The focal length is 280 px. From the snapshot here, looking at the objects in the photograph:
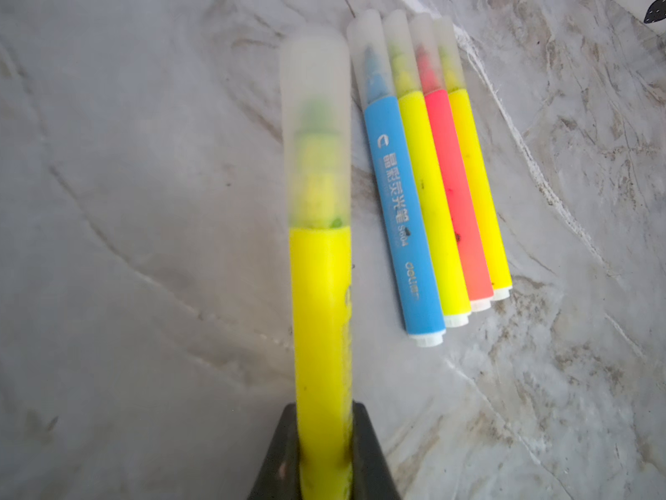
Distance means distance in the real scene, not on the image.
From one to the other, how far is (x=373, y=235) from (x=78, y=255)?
0.10m

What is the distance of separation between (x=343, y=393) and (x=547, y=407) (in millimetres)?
162

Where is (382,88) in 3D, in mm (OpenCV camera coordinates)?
(21, -65, 125)

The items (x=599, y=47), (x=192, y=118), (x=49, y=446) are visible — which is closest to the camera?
(x=49, y=446)

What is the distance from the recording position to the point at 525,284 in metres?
0.17

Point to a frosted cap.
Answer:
[314, 125]

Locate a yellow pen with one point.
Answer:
(319, 303)

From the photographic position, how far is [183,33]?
0.331 ft

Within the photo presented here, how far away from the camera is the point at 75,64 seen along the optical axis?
3.36 inches

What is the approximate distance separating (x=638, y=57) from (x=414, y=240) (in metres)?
0.39

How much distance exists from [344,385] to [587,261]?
0.23 meters

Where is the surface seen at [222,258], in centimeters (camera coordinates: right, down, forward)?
(-3.8, 0.3, 9.5)

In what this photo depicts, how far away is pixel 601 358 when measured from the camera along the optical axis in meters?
0.19

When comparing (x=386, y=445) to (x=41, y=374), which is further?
(x=386, y=445)

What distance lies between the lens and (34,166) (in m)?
0.08

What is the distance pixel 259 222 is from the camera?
0.335ft

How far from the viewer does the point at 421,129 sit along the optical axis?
12.9cm

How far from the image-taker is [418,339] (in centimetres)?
11.9
